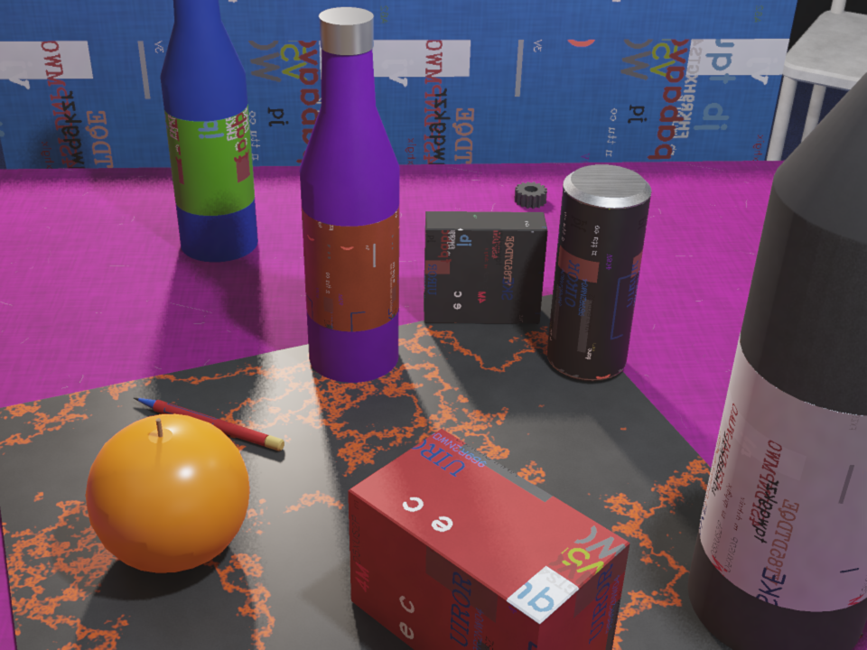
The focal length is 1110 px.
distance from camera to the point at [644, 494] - 25.0 in.
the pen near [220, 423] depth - 26.3 in.
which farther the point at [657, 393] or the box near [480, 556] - The point at [657, 393].
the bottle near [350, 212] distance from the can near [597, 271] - 6.0 in.
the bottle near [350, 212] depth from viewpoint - 25.5 in.
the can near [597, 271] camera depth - 26.5 in.
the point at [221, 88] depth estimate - 30.4 in.
